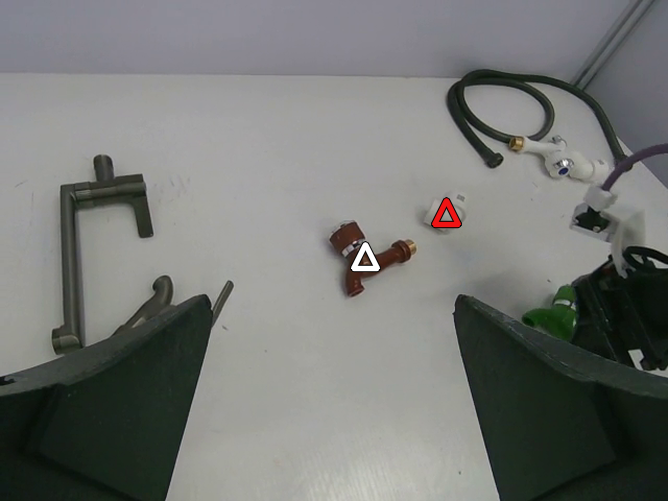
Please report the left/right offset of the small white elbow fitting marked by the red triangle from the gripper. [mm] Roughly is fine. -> The side offset from the fingertips to the small white elbow fitting marked by the red triangle works out to 142 mm right.
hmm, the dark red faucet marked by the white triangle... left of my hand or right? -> With the gripper as reference, the dark red faucet marked by the white triangle sits to the right.
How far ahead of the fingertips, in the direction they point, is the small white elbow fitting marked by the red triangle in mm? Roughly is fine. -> In the pointing direction, the distance still to close between the jaws and the small white elbow fitting marked by the red triangle is 297 mm.
